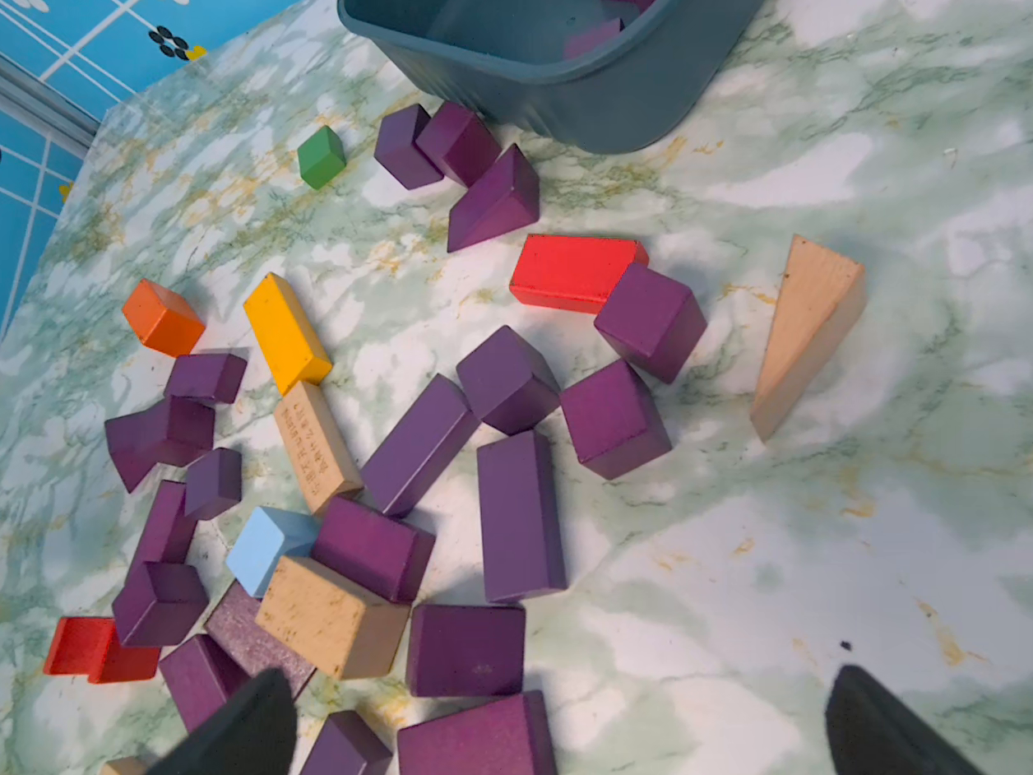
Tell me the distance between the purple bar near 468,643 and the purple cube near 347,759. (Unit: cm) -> 6.7cm
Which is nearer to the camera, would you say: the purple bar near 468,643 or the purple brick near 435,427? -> The purple bar
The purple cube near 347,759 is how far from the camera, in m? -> 0.214m
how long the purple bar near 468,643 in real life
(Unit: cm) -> 4.4cm
